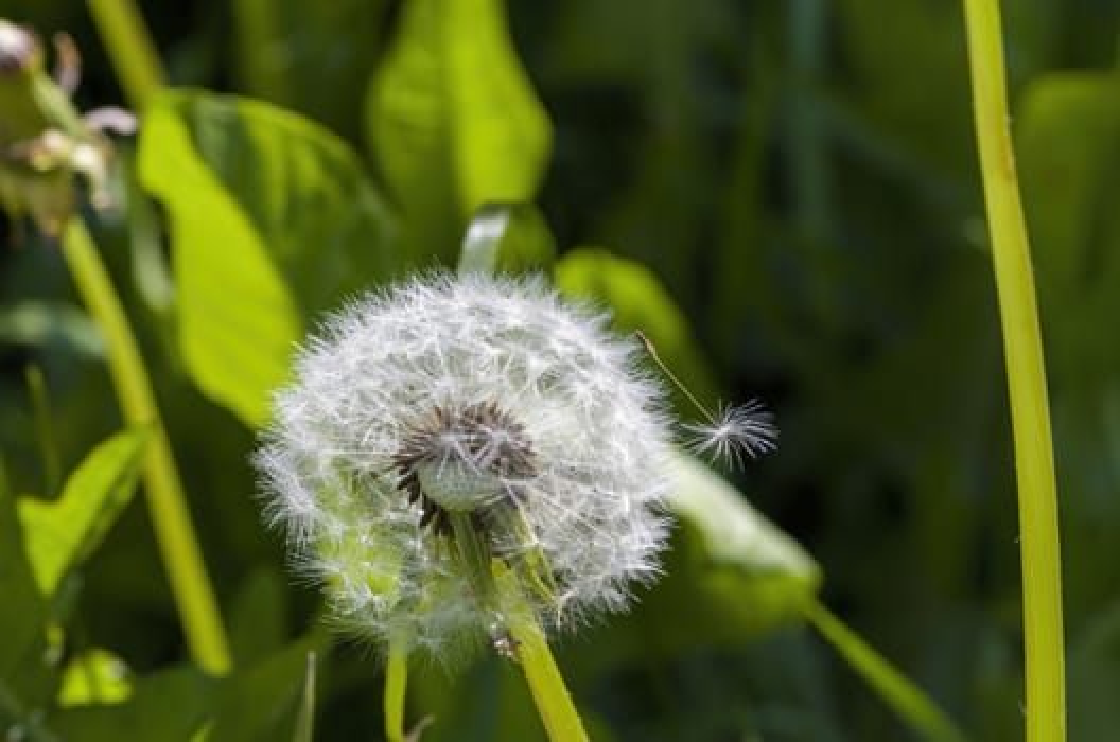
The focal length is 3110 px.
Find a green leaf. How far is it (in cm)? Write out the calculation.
Location: (255, 234)
Edges: (242, 102), (264, 416)
Size in the image = √((264 − 242)² + (416 − 102)²) = 315 px
Physical size ≈ 3.8 cm
Depth = focal length × physical size / size in the image = 3110 × 3.8 / 315 = 37.5 cm
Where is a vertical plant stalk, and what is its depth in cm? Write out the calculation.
Location: (155, 458)
Edges: (75, 217), (219, 675)
Size in the image = √((219 − 75)² + (675 − 217)²) = 480 px
Physical size ≈ 5.7 cm
Depth = focal length × physical size / size in the image = 3110 × 5.7 / 480 = 36.9 cm
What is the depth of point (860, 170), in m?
0.494
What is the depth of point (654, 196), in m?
0.464
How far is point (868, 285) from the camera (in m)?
0.473
